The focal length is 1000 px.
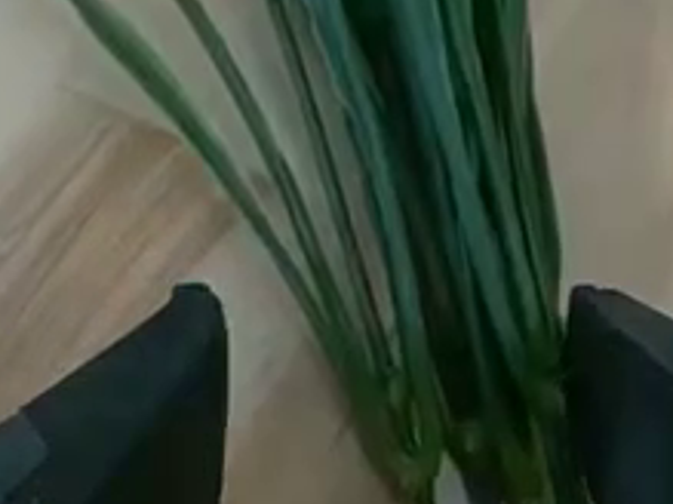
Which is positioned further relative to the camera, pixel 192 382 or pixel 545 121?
pixel 545 121

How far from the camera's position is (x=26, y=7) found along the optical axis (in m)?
0.132

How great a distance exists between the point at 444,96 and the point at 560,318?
3.0 centimetres

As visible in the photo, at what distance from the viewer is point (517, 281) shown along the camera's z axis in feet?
0.380

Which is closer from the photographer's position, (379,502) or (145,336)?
(145,336)

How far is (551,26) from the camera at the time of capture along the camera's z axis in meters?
0.133

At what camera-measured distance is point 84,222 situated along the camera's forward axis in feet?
0.402

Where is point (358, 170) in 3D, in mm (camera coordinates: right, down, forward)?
(3, -10, 124)

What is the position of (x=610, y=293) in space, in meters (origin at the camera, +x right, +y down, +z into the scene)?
(0.029, 0.004, 0.106)

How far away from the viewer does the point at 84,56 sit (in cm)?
13.0

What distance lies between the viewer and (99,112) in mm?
127

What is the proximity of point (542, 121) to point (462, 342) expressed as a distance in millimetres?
32

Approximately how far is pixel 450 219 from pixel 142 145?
0.040 m

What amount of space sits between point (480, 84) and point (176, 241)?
4.1cm

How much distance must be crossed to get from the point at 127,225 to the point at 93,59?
0.96 inches

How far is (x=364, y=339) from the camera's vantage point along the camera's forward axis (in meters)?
0.119

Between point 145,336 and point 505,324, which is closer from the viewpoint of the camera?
point 145,336

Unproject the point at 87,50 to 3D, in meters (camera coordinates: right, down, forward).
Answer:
(-0.033, -0.027, 0.130)

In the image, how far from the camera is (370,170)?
0.119 meters

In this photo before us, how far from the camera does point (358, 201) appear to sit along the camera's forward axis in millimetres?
124

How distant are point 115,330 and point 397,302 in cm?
3.3
